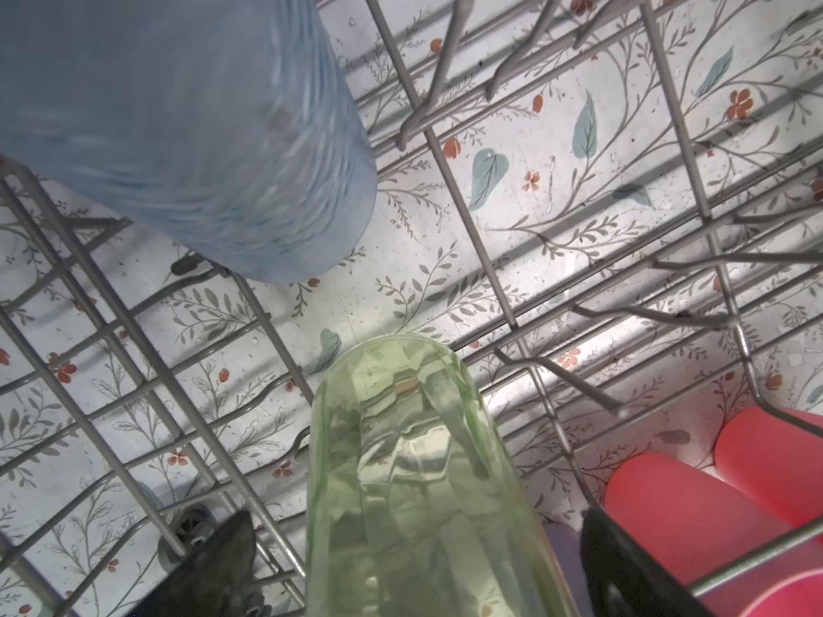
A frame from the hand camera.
(1) Ignoring left-right and up-down, how far ahead of the fingers along the tool axis is the blue-grey cup seen at (152, 130)?
Solution: 0.008 m.
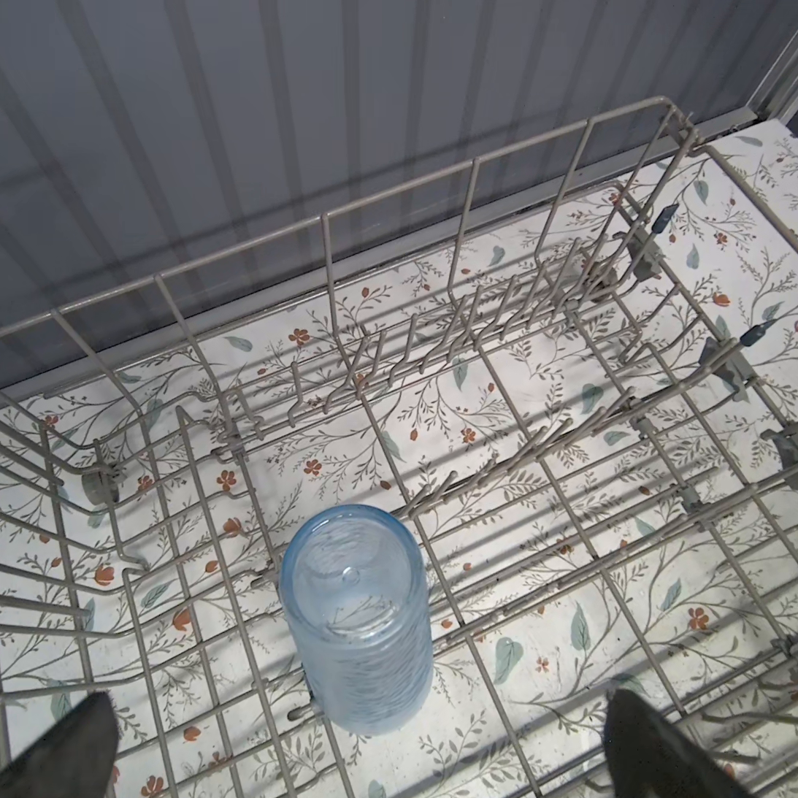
(2) Ignoring left-right and up-down, how far ahead of the fingers along the tool axis is the upside-down blue-grey cup seen at (359, 630)?
Solution: 0.089 m.
